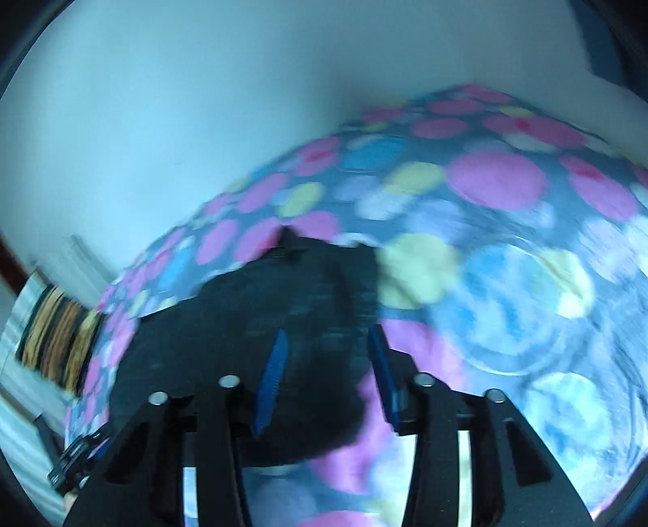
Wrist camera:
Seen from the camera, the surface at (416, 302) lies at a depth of 0.23 m.
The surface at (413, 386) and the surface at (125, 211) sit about 1.17 m from each other.
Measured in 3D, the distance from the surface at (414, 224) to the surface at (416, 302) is 0.11 m.
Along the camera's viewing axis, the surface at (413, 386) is 0.07 m out.
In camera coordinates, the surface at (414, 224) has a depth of 0.30 m.
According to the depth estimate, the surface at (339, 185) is 0.45 m from the camera.
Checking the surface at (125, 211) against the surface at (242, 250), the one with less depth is the surface at (242, 250).
